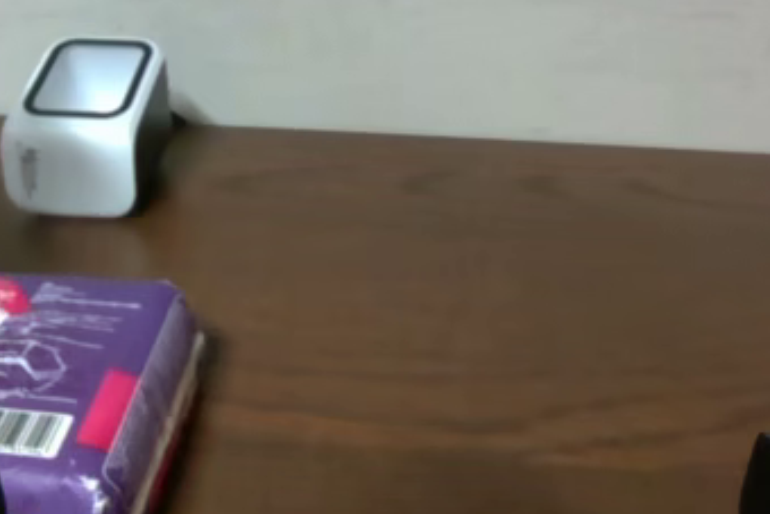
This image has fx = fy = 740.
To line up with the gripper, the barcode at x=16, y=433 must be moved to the right in this image.
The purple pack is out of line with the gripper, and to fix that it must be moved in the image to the right.
